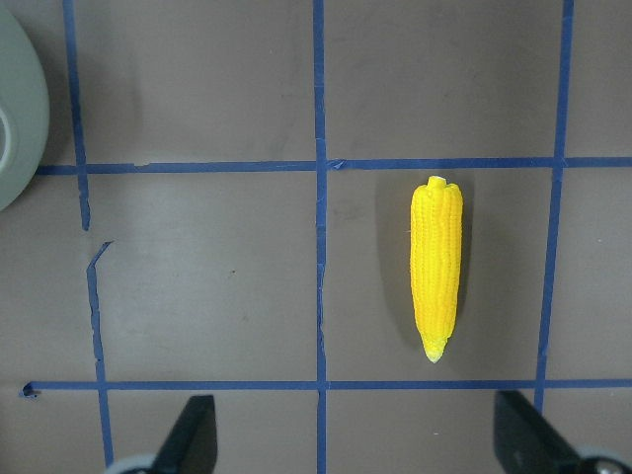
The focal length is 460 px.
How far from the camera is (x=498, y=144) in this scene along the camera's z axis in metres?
0.455

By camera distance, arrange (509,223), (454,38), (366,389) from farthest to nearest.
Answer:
(366,389)
(509,223)
(454,38)

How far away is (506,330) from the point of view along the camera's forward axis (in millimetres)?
490

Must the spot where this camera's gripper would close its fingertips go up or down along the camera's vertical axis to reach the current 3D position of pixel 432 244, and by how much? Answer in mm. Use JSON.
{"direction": "up", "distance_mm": 52}

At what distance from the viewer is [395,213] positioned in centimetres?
46.9

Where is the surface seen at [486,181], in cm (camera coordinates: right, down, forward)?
(17.0, -5.8, 46.2)

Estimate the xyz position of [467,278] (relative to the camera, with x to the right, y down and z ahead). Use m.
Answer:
(0.157, 0.042, 0.480)

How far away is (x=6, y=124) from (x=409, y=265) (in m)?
0.388

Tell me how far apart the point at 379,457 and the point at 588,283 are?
295 mm

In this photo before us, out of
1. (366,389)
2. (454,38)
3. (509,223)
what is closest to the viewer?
(454,38)

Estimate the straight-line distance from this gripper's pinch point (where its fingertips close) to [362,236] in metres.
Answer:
0.321

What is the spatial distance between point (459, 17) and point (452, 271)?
241 mm

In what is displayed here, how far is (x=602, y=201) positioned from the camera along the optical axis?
463mm

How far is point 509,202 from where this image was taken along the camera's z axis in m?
0.465

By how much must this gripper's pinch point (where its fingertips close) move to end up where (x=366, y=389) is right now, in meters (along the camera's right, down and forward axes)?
(0.042, 0.108, 0.344)

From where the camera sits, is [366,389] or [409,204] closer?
[409,204]

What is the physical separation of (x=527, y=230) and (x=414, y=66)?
202mm

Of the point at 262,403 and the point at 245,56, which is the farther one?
the point at 262,403

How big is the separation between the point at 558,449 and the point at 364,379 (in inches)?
15.95

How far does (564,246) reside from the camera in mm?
472

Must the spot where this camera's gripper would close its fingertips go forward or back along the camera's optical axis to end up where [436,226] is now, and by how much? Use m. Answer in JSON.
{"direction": "forward", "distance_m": 0.261}

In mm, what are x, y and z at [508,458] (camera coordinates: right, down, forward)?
(56, 65, 135)

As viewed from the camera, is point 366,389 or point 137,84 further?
point 366,389

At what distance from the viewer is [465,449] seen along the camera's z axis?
1.690ft

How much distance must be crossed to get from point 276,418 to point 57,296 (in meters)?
0.272

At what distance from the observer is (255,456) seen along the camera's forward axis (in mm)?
521

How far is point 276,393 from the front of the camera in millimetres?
507
